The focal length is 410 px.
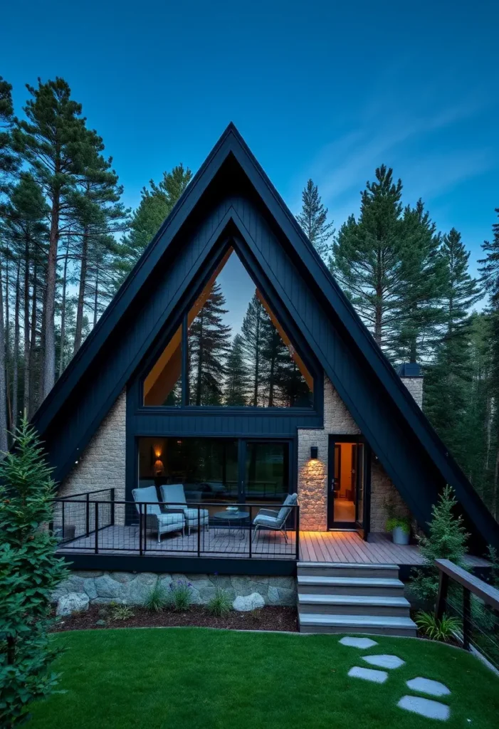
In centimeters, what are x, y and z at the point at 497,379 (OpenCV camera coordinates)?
(993, 59, 1644)

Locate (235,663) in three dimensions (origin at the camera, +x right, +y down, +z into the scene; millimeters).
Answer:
(-163, 3603, 4934)

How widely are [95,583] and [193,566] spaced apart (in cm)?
184

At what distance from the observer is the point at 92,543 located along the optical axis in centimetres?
789

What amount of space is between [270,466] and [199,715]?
536 cm

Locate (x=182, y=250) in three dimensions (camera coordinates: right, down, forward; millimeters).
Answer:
(-1473, -2515, 9023)

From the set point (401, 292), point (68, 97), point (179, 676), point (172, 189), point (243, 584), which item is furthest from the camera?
point (172, 189)

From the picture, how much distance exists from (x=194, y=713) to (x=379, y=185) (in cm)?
1959

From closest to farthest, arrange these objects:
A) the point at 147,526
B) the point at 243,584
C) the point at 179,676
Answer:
the point at 179,676 → the point at 243,584 → the point at 147,526

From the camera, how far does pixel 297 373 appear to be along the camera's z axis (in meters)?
9.13

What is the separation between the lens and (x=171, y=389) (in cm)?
927

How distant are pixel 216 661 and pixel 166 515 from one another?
11.2 ft

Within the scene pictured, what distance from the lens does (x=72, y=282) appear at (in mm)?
23297

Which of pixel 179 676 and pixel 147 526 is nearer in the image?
pixel 179 676

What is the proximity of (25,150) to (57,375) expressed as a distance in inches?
607

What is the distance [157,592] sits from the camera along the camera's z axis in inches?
271

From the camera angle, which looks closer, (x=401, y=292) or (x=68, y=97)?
(x=68, y=97)

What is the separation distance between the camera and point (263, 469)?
358 inches

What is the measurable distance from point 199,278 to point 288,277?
6.60 ft

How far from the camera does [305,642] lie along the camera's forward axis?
5465 millimetres

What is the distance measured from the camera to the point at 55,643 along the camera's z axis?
224 inches

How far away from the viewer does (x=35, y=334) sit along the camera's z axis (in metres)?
23.3
